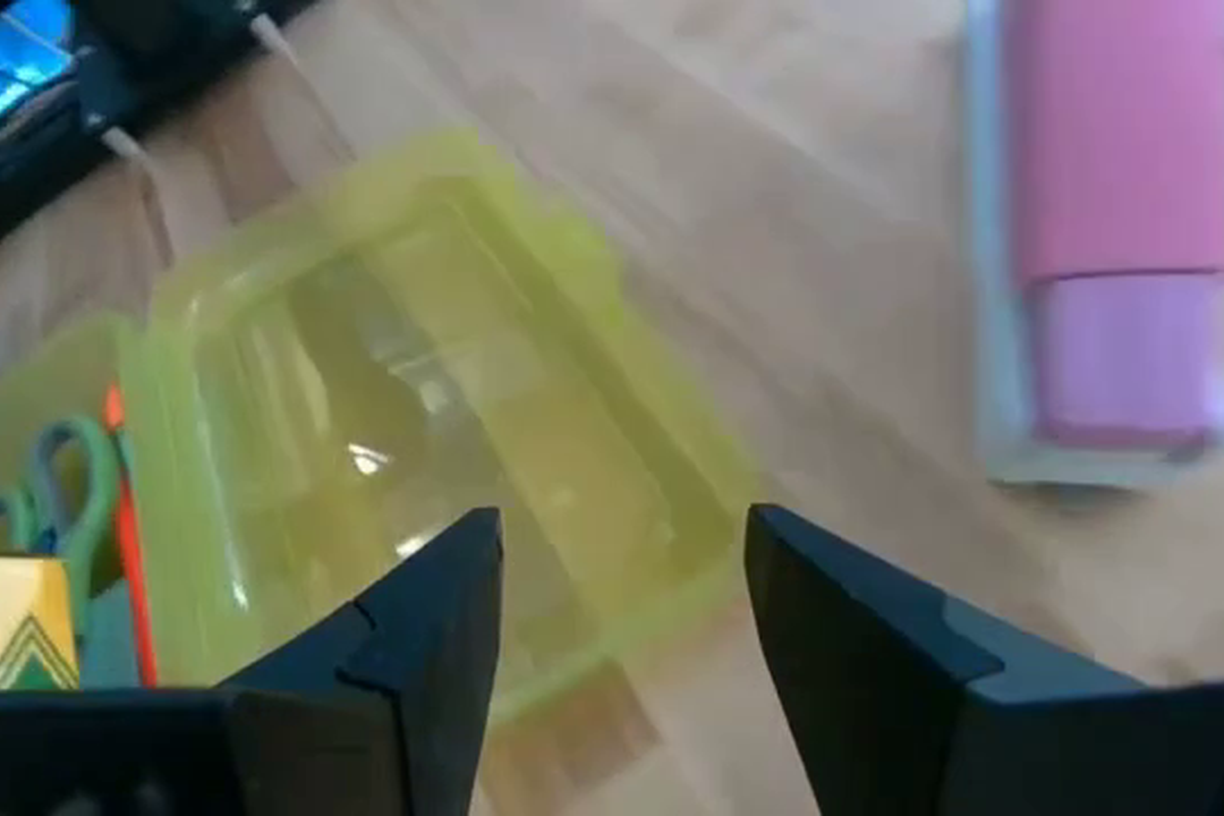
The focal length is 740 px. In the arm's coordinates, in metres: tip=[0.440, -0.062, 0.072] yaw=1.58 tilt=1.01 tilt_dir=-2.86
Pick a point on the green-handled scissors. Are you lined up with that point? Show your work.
Green-handled scissors: at (60, 533)
Going straight down, the gripper lands at: (742, 665)
Offset right in the image ≈ -0.233 m
Offset up in the image ≈ 0.066 m
Image right, in the arm's axes = (cos(yaw), sin(yaw)) = (cos(1.58), sin(1.58)) = (-0.009, 1.000)
Image up, in the arm's axes = (-sin(yaw), cos(yaw)) = (-1.000, -0.009)
Move = offset right × image right + offset up × image up = -0.233 × (-0.009, 1.000) + 0.066 × (-1.000, -0.009) = (-0.064, -0.234) m
Goal = tip + move = (0.440, -0.062) + (-0.064, -0.234) = (0.376, -0.296) m
Distance to move = √((-0.064)² + (-0.234)²) = 0.243 m
Lined up (within 0.02 m)? 0.243 ≥ 0.02, so no
